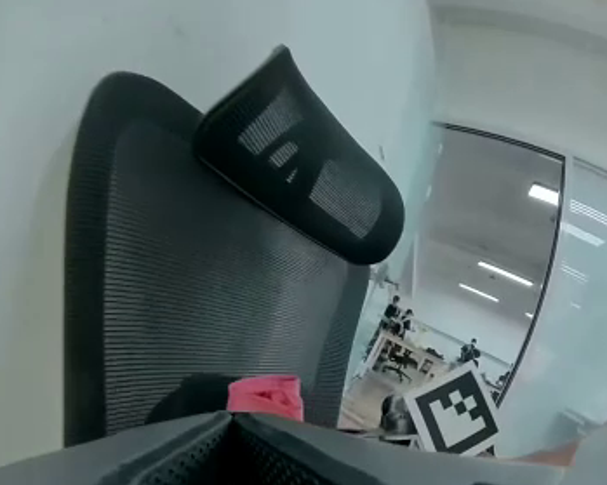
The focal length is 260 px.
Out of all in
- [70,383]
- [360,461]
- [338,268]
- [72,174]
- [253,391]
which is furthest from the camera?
[338,268]

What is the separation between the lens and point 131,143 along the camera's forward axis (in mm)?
205

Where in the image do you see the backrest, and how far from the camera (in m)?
[192,294], 0.243 m

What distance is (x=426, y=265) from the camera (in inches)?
266.41

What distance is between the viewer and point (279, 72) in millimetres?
232

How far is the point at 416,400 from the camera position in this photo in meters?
0.174

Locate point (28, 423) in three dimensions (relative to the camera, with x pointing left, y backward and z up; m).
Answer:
(0.283, -0.137, -0.191)

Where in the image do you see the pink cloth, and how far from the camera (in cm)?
[266,398], 20.4 cm

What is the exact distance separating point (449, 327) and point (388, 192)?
22.981 ft

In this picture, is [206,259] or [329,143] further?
[329,143]

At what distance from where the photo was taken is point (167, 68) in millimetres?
253

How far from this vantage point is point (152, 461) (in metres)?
0.050

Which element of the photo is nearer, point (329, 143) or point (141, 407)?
point (141, 407)

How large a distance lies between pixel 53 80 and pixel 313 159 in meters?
0.297

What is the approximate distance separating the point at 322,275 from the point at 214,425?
13.77 inches

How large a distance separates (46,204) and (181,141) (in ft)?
0.487

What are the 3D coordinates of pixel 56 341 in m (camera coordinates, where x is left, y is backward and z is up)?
(0.247, -0.177, -0.097)

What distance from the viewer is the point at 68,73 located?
164 millimetres

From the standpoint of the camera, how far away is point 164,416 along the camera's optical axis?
0.194m
